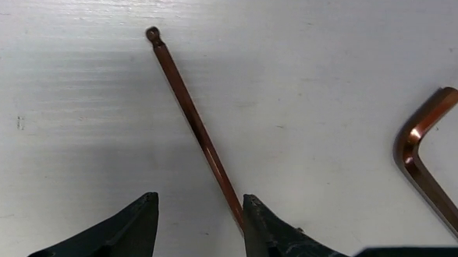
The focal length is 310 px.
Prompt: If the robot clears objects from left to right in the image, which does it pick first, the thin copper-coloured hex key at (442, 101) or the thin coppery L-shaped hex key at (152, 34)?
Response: the thin coppery L-shaped hex key

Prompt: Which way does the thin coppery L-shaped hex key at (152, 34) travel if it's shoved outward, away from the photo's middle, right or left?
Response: left

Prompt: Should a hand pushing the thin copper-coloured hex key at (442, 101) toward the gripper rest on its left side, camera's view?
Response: no

